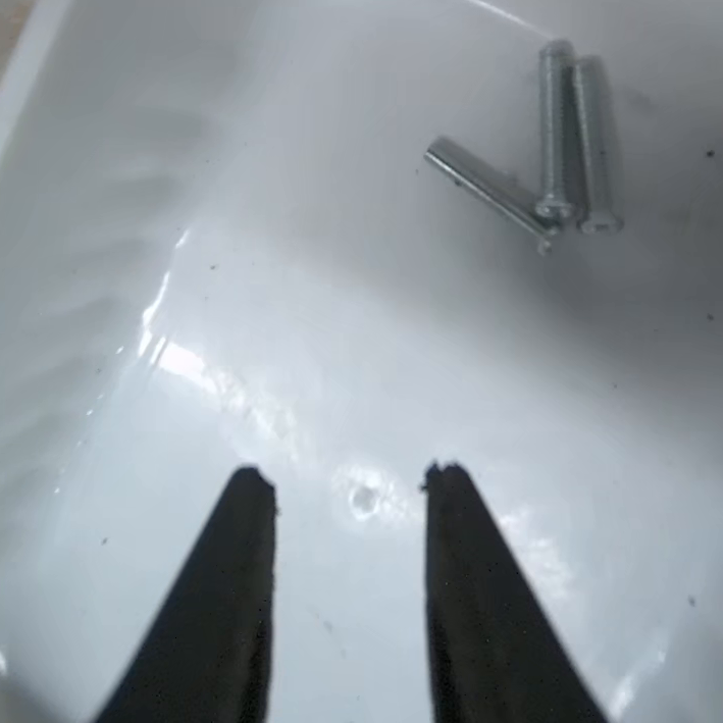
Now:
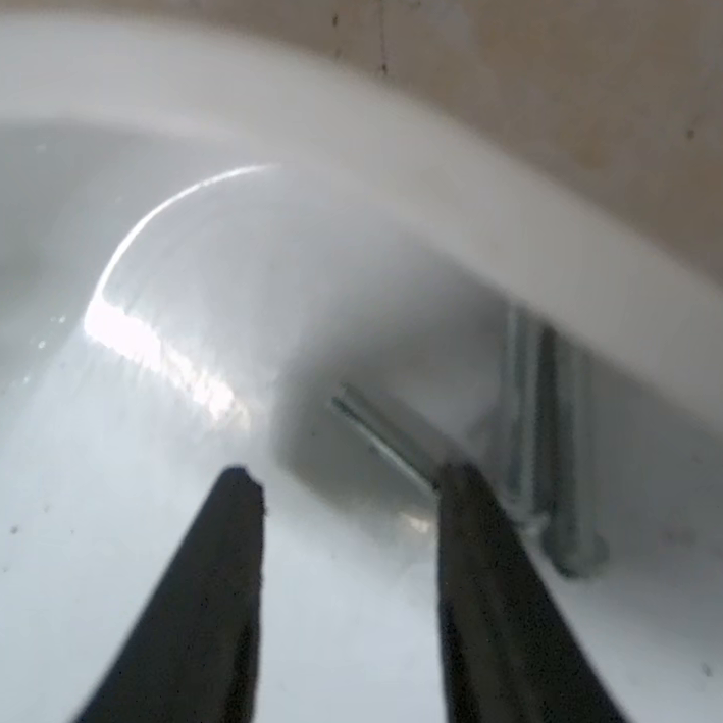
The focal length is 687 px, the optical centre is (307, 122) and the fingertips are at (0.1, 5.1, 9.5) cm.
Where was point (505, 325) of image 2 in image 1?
[542, 76]
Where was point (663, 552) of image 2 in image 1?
[664, 230]
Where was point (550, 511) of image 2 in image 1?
[575, 204]
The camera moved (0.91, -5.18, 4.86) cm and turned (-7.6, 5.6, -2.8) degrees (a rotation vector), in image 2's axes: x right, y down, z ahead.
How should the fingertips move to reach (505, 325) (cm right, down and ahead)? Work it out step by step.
In image 1: (542, 76)
Lens distortion: small
With the camera's turn undone = (542, 76) rotated by (7.6, -5.6, 2.8) degrees = (476, -4)
Disparity in y = -4 - 325 = -329 px
Pixels from centre = -4 - 122 = -126 px
Depth = (focal length * move down - pixels from centre * move ahead) / disparity = (687 * (-5.18) - (-126) * 4.86) / (-329) = (-3558.66 - (-612.36)) / (-329) = -2946.3 / (-329) = 9.0 cm
Right of the camera: about 2.6 cm
Down from the camera: about 2.5 cm
Offset = (right, down, depth) - fingertips = (2.6, 2.5, 9.0) - (0.1, 5.1, 9.5) = (2.5, -2.6, -0.5) cm
Between the fingers? no
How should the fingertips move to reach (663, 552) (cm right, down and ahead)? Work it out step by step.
In image 1: (664, 230)
Lens distortion: small
With the camera's turn undone = (664, 230) rotated by (7.6, -5.6, 2.8) degrees = (575, 150)
Disparity in y = 150 - 552 = -402 px
Pixels from centre = 150 - 122 = 28 px
Depth = (focal length * move down - pixels from centre * move ahead) / disparity = (687 * (-5.18) - 28 * 4.86) / (-402) = (-3558.66 - 136.08) / (-402) = -3694.74 / (-402) = 9.2 cm
Right of the camera: about 4.8 cm
Down from the camera: about 5.4 cm
Offset = (right, down, depth) - fingertips = (4.8, 5.4, 9.2) - (0.1, 5.1, 9.5) = (4.7, 0.3, -0.3) cm
Between the fingers? maybe
